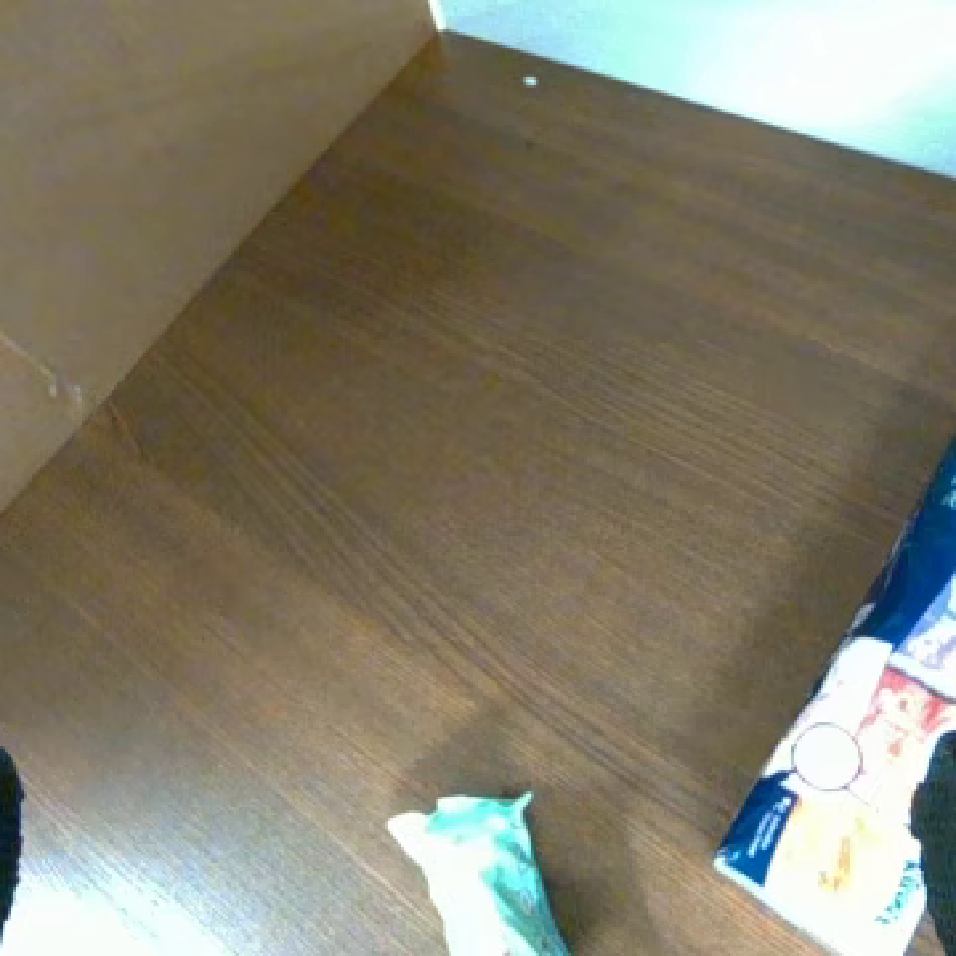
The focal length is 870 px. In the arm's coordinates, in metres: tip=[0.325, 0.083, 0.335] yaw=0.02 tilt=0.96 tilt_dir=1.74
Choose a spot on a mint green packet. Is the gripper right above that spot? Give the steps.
Mint green packet: at (466, 845)
Going straight down, the gripper lands at: (657, 897)
Error right in the picture ≈ -0.079 m
Error up in the picture ≈ 0.019 m
Picture right, in the arm's axes = (cos(yaw), sin(yaw)) = (cos(0.02), sin(0.02)) = (1.000, 0.020)
Picture up, in the arm's axes = (-sin(yaw), cos(yaw)) = (-0.020, 1.000)
Move = error right · picture right + error up · picture up = -0.079 · (1.000, 0.020) + 0.019 · (-0.020, 1.000) = (-0.079, 0.017) m
Goal = tip + move = (0.325, 0.083) + (-0.079, 0.017) = (0.246, 0.100) m
Length of the move = √((-0.079)² + 0.017²) = 0.081 m
Lined up (within 0.02 m)? 0.081 ≥ 0.02, so no
